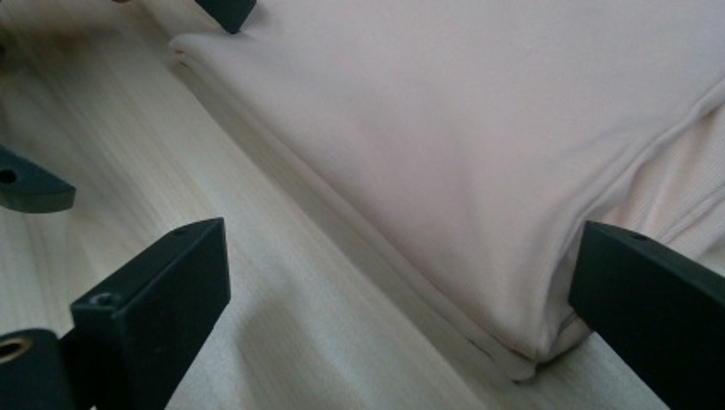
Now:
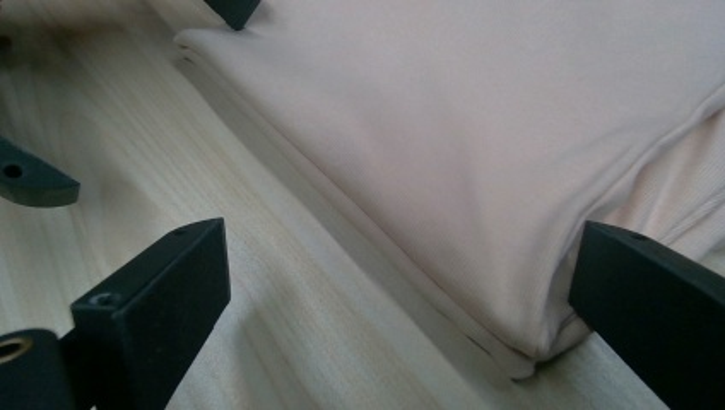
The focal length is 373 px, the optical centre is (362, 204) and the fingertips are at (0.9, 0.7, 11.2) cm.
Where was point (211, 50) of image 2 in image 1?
[206, 55]
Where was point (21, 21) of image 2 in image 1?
[14, 28]
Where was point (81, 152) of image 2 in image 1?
[76, 157]
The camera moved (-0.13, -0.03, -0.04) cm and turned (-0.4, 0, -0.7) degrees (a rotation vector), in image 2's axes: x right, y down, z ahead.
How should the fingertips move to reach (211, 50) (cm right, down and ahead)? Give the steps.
Match in image 1: (206, 55)
Lens distortion: small
With the camera's turn undone = (206, 55) rotated by (0.4, 0, 0.7) degrees = (207, 50)
Disparity in x = 207 - 211 = -4 px, too small to triangulate
Depth by eye ~ 13.8 cm
Right of the camera = (x - centre x) * depth / focal length = (211 - 362) * 13.8 / 373 = -5.6 cm
Down from the camera = (y - centre y) * depth / focal length = (50 - 204) * 13.8 / 373 = -5.7 cm
From the fingertips = (right, down, depth) - fingertips = (-5.6, -5.7, 13.8) - (0.9, 0.7, 11.2) = (-6.5, -6.4, 2.6) cm
Between the fingers? no
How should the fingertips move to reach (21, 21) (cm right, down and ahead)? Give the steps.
Match in image 1: (14, 28)
Lens distortion: small
With the camera's turn undone = (14, 28) rotated by (0.4, 0, 0.7) degrees = (15, 21)
Disparity in x = 15 - 21 = -6 px, too small to triangulate
Depth by eye ~ 17.6 cm
Right of the camera = (x - centre x) * depth / focal length = (21 - 362) * 17.6 / 373 = -16.1 cm
Down from the camera = (y - centre y) * depth / focal length = (21 - 204) * 17.6 / 373 = -8.6 cm
From the fingertips = (right, down, depth) - fingertips = (-16.1, -8.6, 17.6) - (0.9, 0.7, 11.2) = (-17.0, -9.3, 6.4) cm
Between the fingers? no
